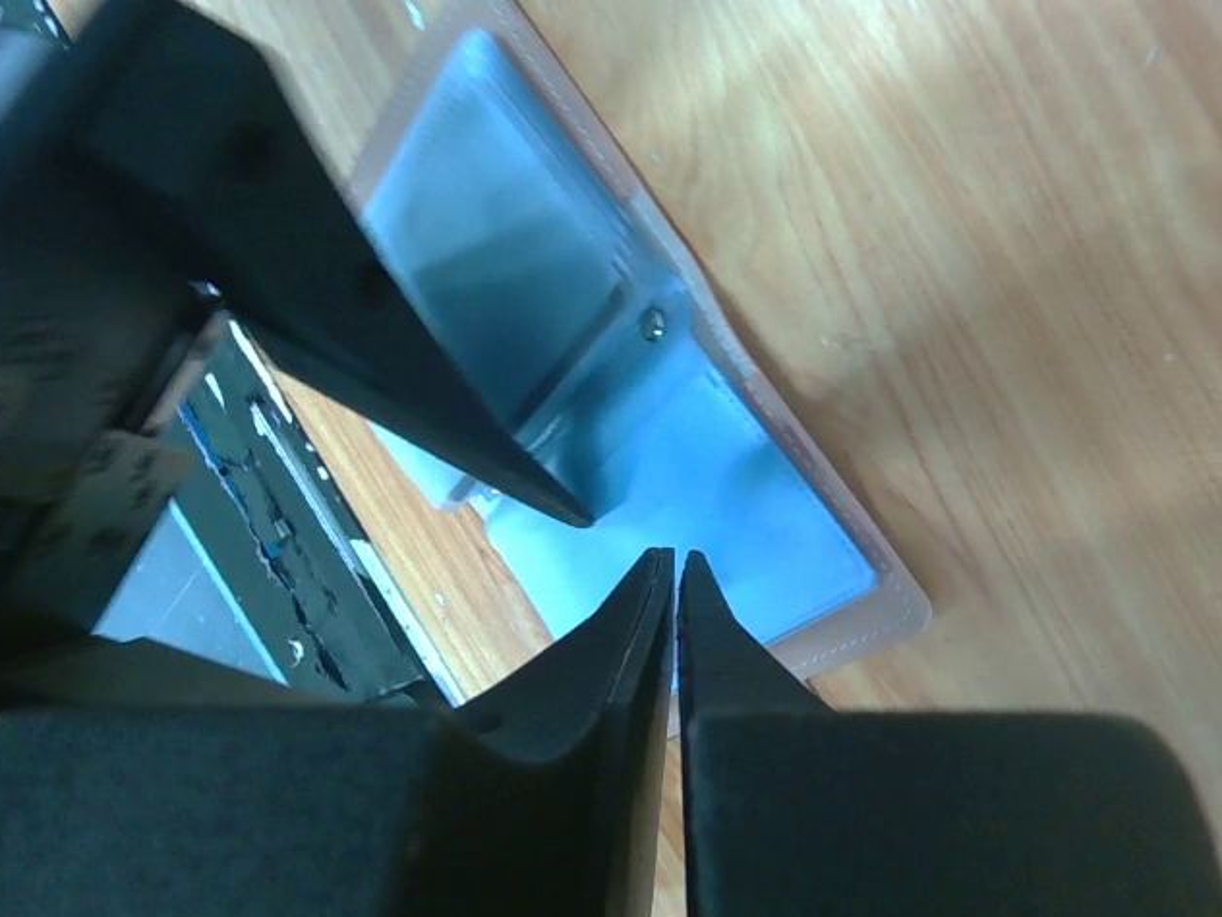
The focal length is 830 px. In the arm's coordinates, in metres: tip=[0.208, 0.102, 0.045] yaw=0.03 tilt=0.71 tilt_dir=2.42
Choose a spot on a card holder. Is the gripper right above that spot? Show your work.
Card holder: at (534, 252)
Spot straight below the gripper: (752, 507)
Offset right in the picture ~ -0.046 m
Offset up in the picture ~ 0.049 m
Picture right, in the arm's axes = (cos(yaw), sin(yaw)) = (cos(0.03), sin(0.03)) = (1.000, 0.030)
Picture up, in the arm's axes = (-sin(yaw), cos(yaw)) = (-0.030, 1.000)
Move = offset right * picture right + offset up * picture up = -0.046 * (1.000, 0.030) + 0.049 * (-0.030, 1.000) = (-0.047, 0.048) m
Target = tip + move = (0.208, 0.102) + (-0.047, 0.048) = (0.161, 0.150) m
Distance to move = sqrt((-0.047)**2 + 0.048**2) = 0.067 m
Lined up (within 0.02 m)? 0.067 >= 0.02, so no
